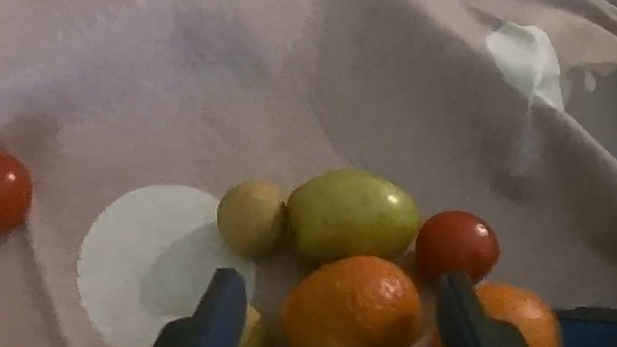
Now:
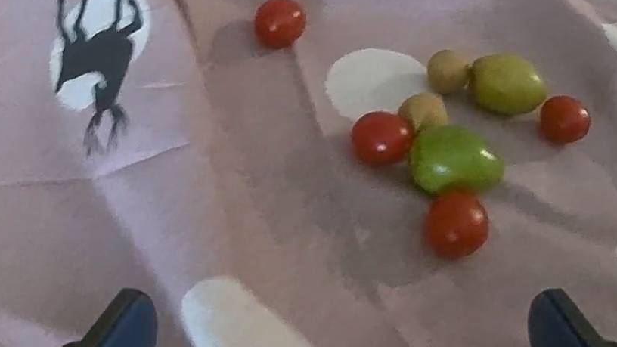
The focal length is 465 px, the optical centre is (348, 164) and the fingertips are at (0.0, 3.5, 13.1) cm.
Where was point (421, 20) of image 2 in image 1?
[208, 110]
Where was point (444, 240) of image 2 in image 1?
out of view
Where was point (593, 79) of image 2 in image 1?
[487, 140]
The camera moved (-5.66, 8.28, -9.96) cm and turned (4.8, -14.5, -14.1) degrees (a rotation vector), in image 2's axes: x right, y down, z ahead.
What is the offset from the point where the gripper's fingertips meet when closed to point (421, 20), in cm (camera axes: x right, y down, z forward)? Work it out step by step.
In image 1: (208, 110)
Lens distortion: small
Without the rotation = (208, 110) rotated by (-4.8, 14.5, 14.1) degrees = (341, 133)
Parallax in y = 133 - 20 = 113 px
Pixels from centre = 133 - 164 = -31 px
Depth = (focal length × move down - pixels from centre × move ahead) / parallax = (465 × 8.28 - (-31) × (-9.96)) / 113 = (3850.2 - 308.76) / 113 = 3541.44 / 113 = 31.3 cm
Right of the camera ≈ 5.2 cm
Down from the camera ≈ -10.1 cm
From the fingertips = (right, down, depth) - fingertips = (5.2, -10.1, 31.3) - (0.0, 3.5, 13.1) = (5.2, -13.6, 18.2) cm
Between the fingers? no
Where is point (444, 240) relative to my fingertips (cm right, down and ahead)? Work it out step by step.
In image 1: out of view, so can't triangulate
Depth by eye ≈ 18.9 cm
Right of the camera = (x - centre x) × depth / focal length = (444 - 348) × 18.9 / 465 = 3.9 cm
Down from the camera = (y - centre y) × depth / focal length = (240 - 164) × 18.9 / 465 = 3.1 cm
From the fingertips = (right, down, depth) - fingertips = (3.9, 3.1, 18.9) - (0.0, 3.5, 13.1) = (3.9, -0.4, 5.8) cm
Between the fingers? no
